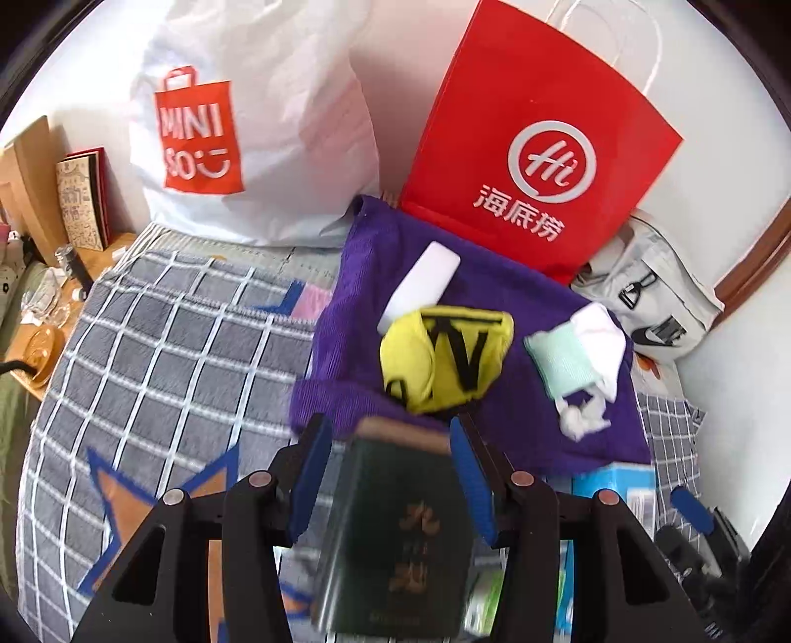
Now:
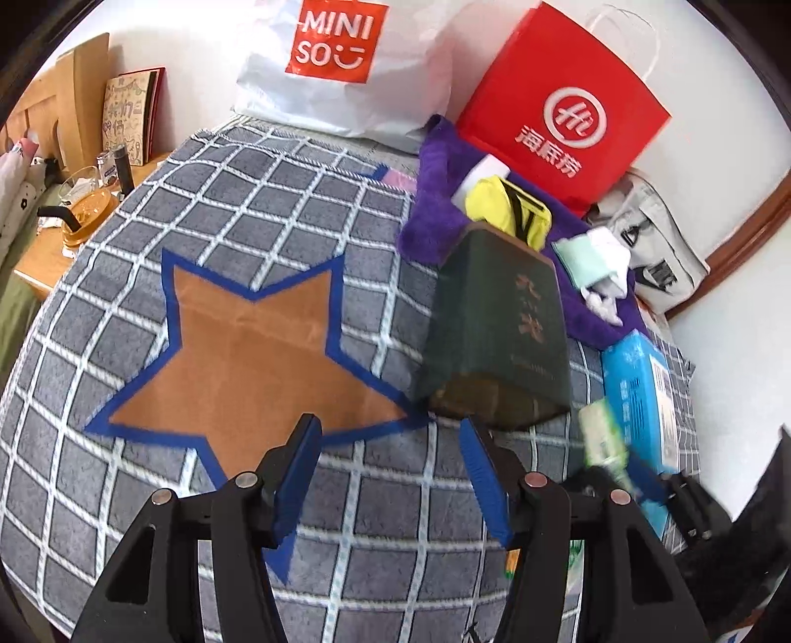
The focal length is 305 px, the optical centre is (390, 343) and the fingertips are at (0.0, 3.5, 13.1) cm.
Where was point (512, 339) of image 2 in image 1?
[379, 594]
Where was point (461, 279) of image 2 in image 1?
[342, 506]
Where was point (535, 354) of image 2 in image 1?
[407, 606]
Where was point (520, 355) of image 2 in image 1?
[384, 613]
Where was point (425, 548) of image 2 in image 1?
out of view
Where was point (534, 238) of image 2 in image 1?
[487, 364]
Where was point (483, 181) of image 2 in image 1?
[399, 321]
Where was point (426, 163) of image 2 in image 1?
[342, 279]
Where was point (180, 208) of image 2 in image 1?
[95, 389]
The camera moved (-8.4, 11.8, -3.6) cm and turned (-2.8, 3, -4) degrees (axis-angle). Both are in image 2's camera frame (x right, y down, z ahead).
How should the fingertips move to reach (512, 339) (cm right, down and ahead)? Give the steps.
Match in image 1: (379, 594)
Lens distortion: too large to triangulate
Depth by eye ≈ 14.9 cm
Right of the camera ≈ 6.3 cm
Down from the camera ≈ -0.2 cm
Offset = (right, down, depth) − fingertips = (6.3, -0.2, 14.9) − (0.0, 3.5, 13.1) = (6.3, -3.7, 1.8) cm
Between the fingers? no
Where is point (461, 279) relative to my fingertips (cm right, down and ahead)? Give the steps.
Match in image 1: (342, 506)
Lens distortion: too large to triangulate
Depth by eye ≈ 17.6 cm
Right of the camera ≈ 4.2 cm
Down from the camera ≈ -3.9 cm
Offset = (right, down, depth) − fingertips = (4.2, -3.9, 17.6) − (0.0, 3.5, 13.1) = (4.2, -7.4, 4.5) cm
Between the fingers? no
